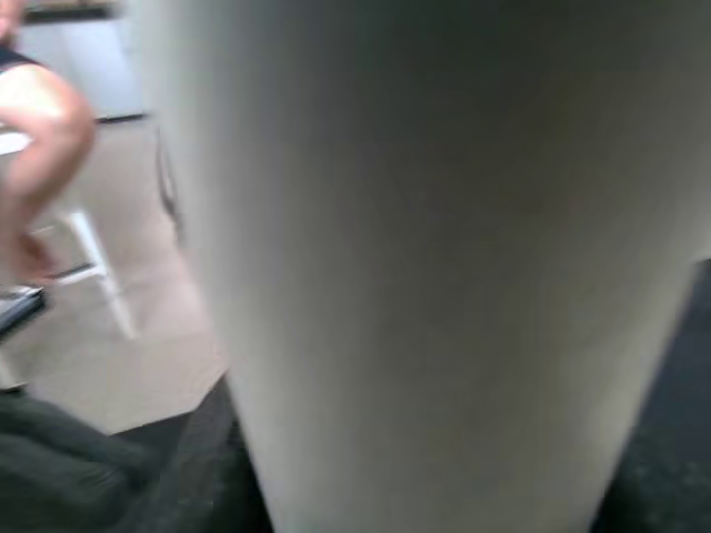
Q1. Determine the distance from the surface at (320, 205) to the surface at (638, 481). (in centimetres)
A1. ~5.9 centimetres

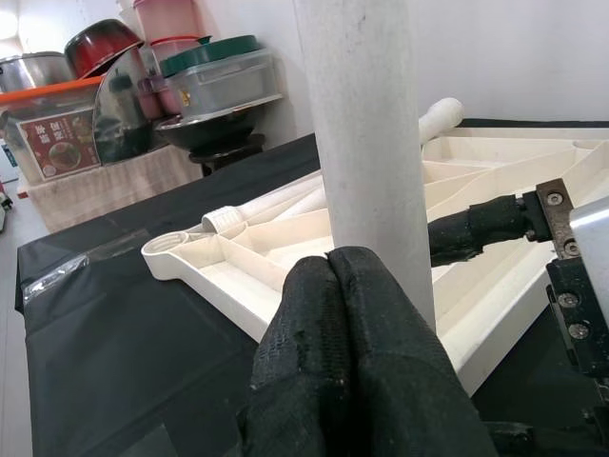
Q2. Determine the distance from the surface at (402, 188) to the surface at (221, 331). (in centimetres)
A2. ~24.0 centimetres

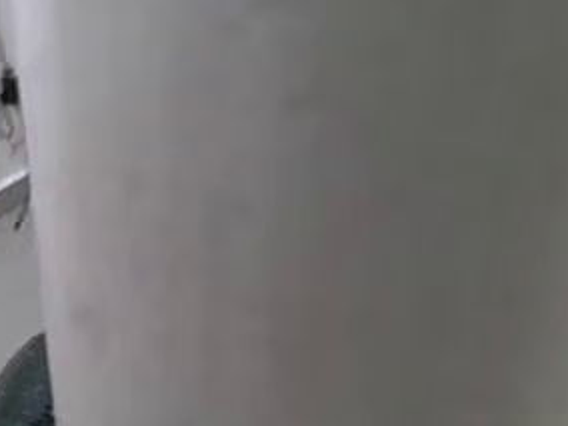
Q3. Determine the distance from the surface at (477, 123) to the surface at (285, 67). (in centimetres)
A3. ~1.1 centimetres

